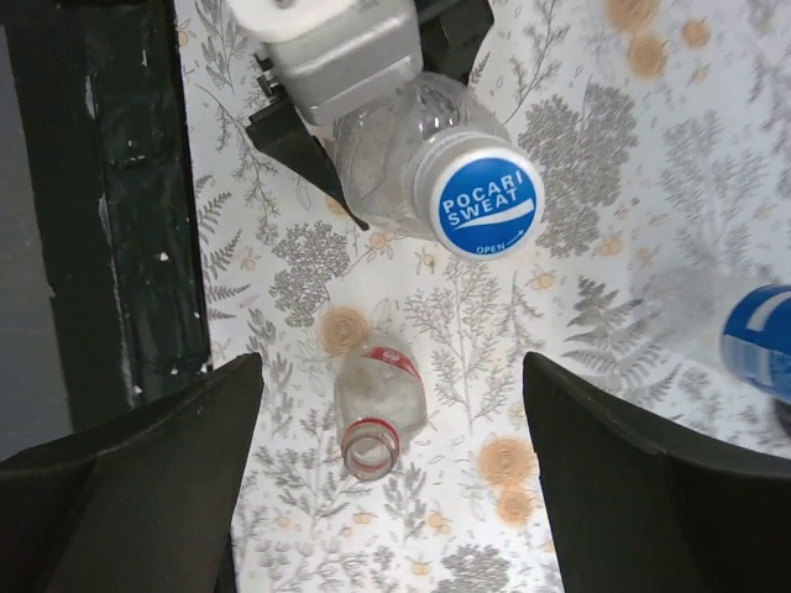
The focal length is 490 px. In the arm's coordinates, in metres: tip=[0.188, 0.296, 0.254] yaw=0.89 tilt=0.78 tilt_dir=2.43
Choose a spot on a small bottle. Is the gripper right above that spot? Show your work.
Small bottle: pixel (377, 414)
Going straight down, the gripper lands at: (389, 298)
Gap right in the picture ≈ -0.007 m
Gap up in the picture ≈ -0.051 m
Picture right, in the arm's axes = (cos(yaw), sin(yaw)) = (cos(0.89), sin(0.89)) = (0.629, 0.777)
Picture up, in the arm's axes = (-sin(yaw), cos(yaw)) = (-0.777, 0.629)
Move = gap right * picture right + gap up * picture up = -0.007 * (0.629, 0.777) + (-0.051) * (-0.777, 0.629) = (0.035, -0.038) m
Target = tip + move = (0.188, 0.296) + (0.035, -0.038) = (0.223, 0.258) m
Distance to move = sqrt(0.035^2 + (-0.038)^2) = 0.052 m
Lined up (within 0.02 m)? 0.052 >= 0.02, so no
